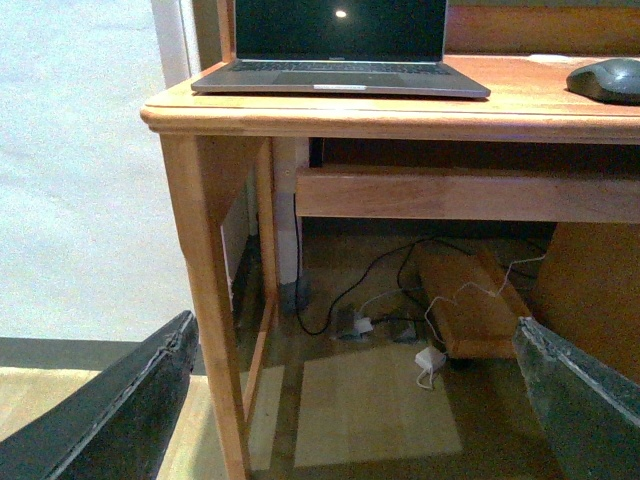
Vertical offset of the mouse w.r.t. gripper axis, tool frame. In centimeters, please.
Up by 1.5 cm
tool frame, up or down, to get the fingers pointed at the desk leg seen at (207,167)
Down
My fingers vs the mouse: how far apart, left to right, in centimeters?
Right by 27.8 cm
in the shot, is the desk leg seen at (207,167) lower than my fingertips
No
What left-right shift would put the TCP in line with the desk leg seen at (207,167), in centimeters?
Left by 12.7 cm
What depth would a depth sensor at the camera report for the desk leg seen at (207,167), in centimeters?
42.4 cm
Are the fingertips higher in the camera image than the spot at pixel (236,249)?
No
